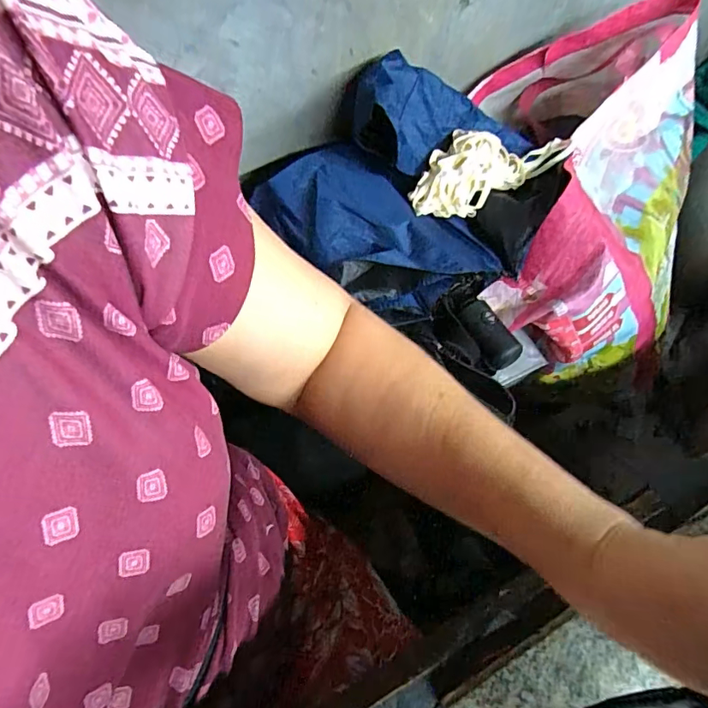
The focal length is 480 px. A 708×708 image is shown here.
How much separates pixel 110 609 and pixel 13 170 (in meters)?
0.178

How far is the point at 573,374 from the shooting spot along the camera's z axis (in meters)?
0.501

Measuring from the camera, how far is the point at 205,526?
0.224m

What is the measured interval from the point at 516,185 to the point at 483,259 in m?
0.102

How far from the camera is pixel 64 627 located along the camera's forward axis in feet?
0.619

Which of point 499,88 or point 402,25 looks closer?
point 402,25

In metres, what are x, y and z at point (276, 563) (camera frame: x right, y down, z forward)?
(-0.065, 0.179, 0.392)

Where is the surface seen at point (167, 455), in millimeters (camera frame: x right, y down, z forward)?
(-79, 44, 199)

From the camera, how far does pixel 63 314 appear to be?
152mm

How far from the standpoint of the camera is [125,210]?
0.160m

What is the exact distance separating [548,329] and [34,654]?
424mm

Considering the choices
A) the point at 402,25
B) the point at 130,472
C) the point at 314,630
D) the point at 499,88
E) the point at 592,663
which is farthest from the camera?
the point at 499,88

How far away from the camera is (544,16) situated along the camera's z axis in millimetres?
557

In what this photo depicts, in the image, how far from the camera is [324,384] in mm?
298

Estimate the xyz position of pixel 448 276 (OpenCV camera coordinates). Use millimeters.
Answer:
(82, -65, 432)

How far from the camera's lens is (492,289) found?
47.1 centimetres

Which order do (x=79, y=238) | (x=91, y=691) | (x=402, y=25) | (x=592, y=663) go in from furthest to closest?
(x=402, y=25)
(x=592, y=663)
(x=91, y=691)
(x=79, y=238)

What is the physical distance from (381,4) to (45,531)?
1.559 feet

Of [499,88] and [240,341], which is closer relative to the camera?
[240,341]

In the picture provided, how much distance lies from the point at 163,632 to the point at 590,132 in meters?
0.561

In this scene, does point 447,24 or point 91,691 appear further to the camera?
point 447,24

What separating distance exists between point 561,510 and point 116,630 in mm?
208

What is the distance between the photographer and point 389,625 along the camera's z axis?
1.562 ft
